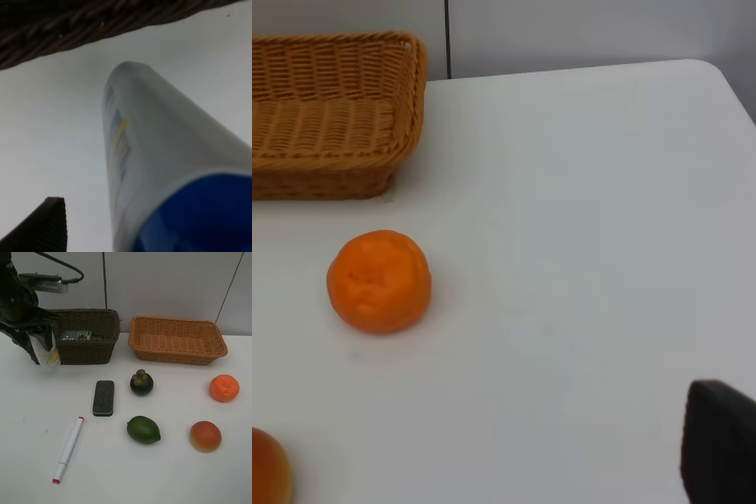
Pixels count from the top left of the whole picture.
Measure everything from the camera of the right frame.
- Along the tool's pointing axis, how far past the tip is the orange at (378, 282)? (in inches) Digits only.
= 11.1
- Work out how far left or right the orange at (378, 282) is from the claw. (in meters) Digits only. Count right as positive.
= -0.034
